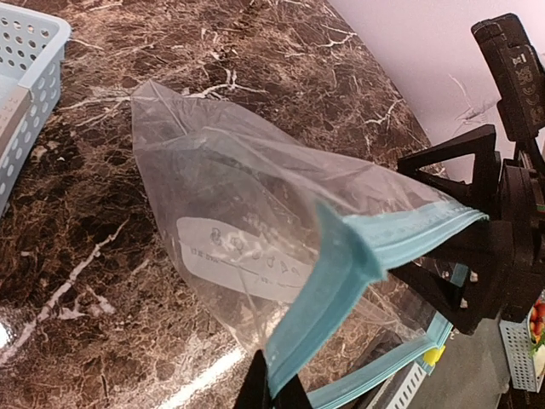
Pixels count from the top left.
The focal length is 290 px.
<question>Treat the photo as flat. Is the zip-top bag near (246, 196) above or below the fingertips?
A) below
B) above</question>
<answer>B</answer>
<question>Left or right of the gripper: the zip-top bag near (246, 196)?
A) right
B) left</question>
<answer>B</answer>
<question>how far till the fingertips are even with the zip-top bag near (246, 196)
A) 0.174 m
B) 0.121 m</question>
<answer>A</answer>
